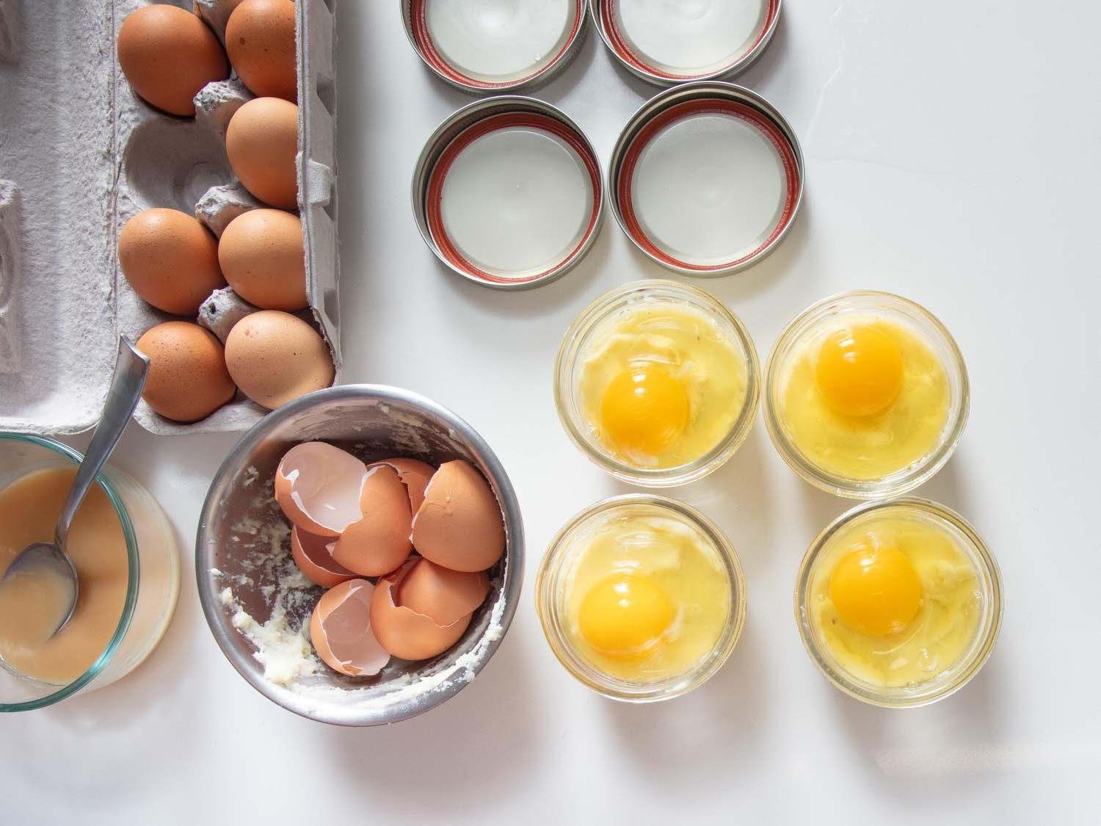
width of the stainless steel bowl at (261, 570) in scene (centimetres)	14
the glass mason jar at (566, 566) - width (centimetres)	9
width across the metal canning lid at (707, 178) (centimetres)	9
depth to the glass mason jar at (566, 566) (centimetres)	51
